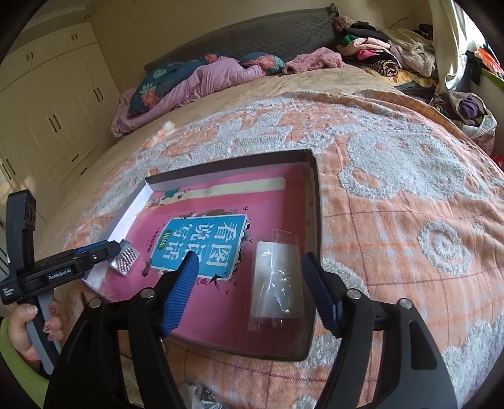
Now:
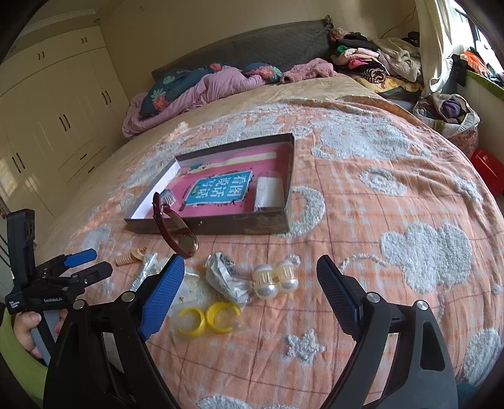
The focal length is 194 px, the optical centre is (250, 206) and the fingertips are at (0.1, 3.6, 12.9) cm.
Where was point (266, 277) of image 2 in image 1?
out of view
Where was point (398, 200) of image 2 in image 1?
[464, 285]
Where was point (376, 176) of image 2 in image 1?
[440, 239]
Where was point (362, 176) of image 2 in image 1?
[422, 239]
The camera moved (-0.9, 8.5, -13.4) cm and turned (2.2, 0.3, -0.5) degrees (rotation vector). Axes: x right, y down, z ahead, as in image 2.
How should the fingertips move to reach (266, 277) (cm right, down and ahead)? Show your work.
Match in image 1: out of view, so can't triangulate
Estimated depth: about 17.4 cm
Right of the camera: about 1.6 cm
Down from the camera: about 6.6 cm
From the fingertips = (right, down, depth) - fingertips = (1.6, 6.6, 17.4) - (0.1, 3.6, 12.9) = (1.5, 3.0, 4.5) cm
Between the fingers? no
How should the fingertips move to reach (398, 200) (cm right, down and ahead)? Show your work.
Match in image 1: (464, 285)
Lens distortion: too large to triangulate
Estimated depth: about 20.9 cm
Right of the camera: about 20.3 cm
Down from the camera: about -0.9 cm
From the fingertips = (right, down, depth) - fingertips = (20.3, -0.9, 20.9) - (0.1, 3.6, 12.9) = (20.2, -4.5, 8.0) cm
Between the fingers? no
